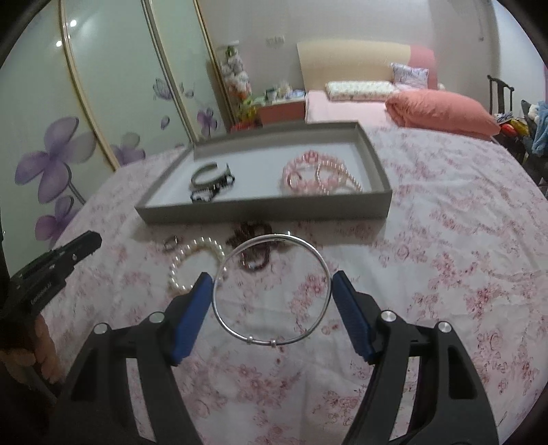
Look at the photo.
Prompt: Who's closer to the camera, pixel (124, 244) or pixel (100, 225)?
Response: Comparing pixel (124, 244) with pixel (100, 225), the nearer to the camera is pixel (124, 244).

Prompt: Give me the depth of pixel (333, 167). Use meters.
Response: The camera sees pixel (333, 167) at a depth of 0.261 m.

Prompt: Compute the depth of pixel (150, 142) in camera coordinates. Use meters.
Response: The z-distance from the camera to pixel (150, 142) is 1.122 m.

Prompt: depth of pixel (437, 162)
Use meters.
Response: The distance between the lens and pixel (437, 162) is 0.245 m.

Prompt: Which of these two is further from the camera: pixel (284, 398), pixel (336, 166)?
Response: Between pixel (336, 166) and pixel (284, 398), the one that lies farther from the camera is pixel (336, 166).

